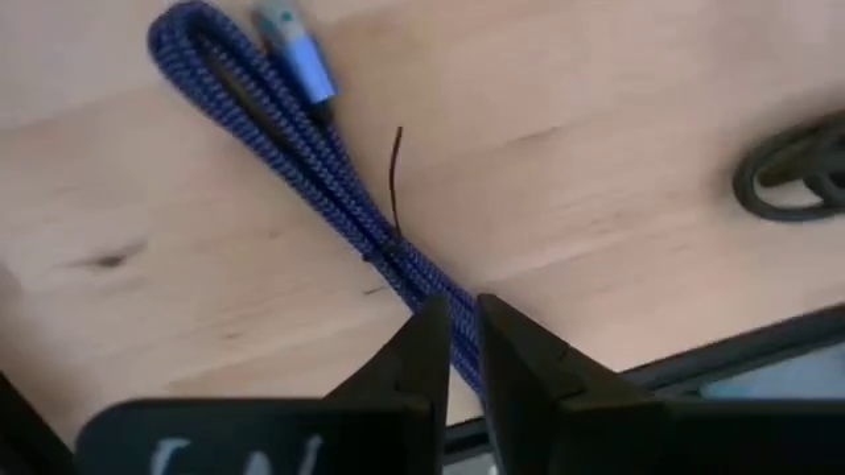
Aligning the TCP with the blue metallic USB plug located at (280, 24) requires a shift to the left.
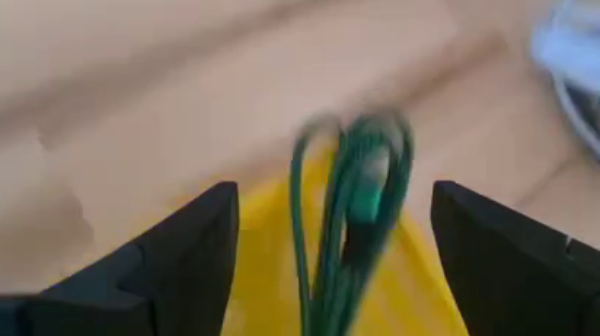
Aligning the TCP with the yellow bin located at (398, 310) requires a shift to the right.
